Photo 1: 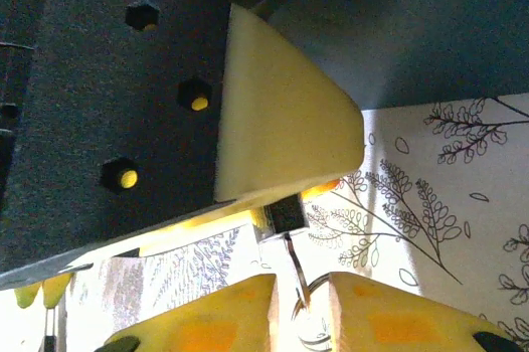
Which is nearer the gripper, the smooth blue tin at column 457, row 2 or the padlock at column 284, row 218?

The padlock.

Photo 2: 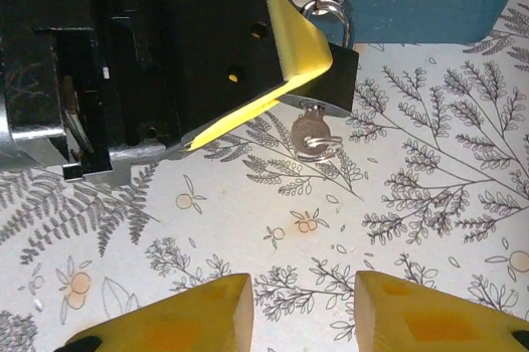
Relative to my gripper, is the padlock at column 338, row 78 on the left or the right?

Right.

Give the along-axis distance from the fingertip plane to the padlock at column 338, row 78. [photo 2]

8.4 cm.

